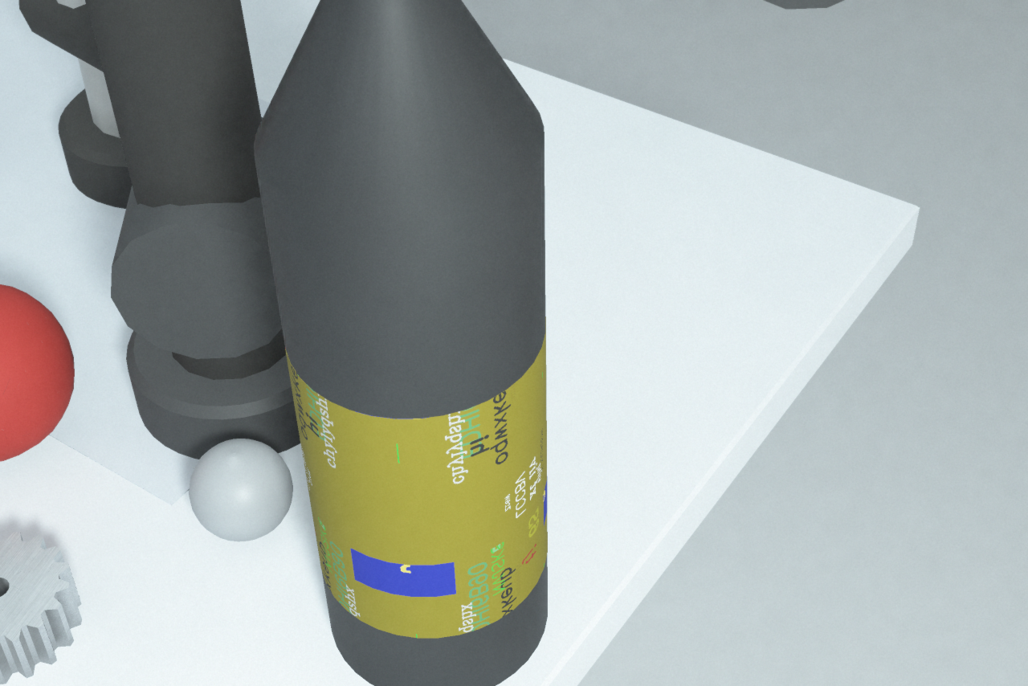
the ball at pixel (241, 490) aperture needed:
0.042m
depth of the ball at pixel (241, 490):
0.632m
